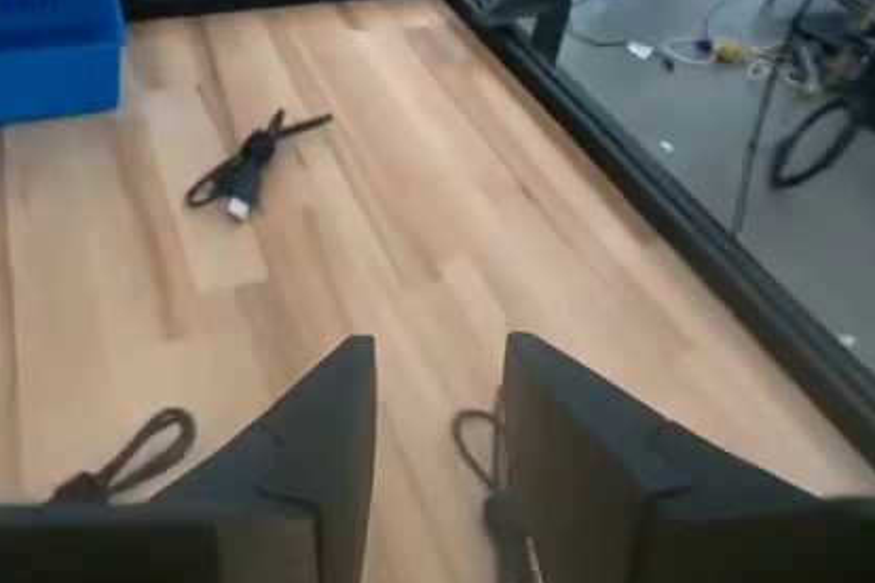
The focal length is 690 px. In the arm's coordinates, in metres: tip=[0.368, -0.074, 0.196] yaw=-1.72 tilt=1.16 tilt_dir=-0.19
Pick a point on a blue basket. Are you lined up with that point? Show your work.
Blue basket: pixel (9, 60)
Spot straight below the gripper: below the picture
Gap right in the picture ≈ -0.230 m
Gap up in the picture ≈ 0.316 m
Picture right, in the arm's axes = (cos(yaw), sin(yaw)) = (cos(-1.72), sin(-1.72)) = (-0.149, -0.989)
Picture up, in the arm's axes = (-sin(yaw), cos(yaw)) = (0.989, -0.149)
Move = gap right · picture right + gap up · picture up = -0.230 · (-0.149, -0.989) + 0.316 · (0.989, -0.149) = (0.347, 0.180) m
Target = tip + move = (0.368, -0.074) + (0.347, 0.180) = (0.715, 0.106) m
Length of the move = √(0.347² + 0.180²) = 0.391 m
Lined up (within 0.02 m)? 0.391 ≥ 0.02, so no
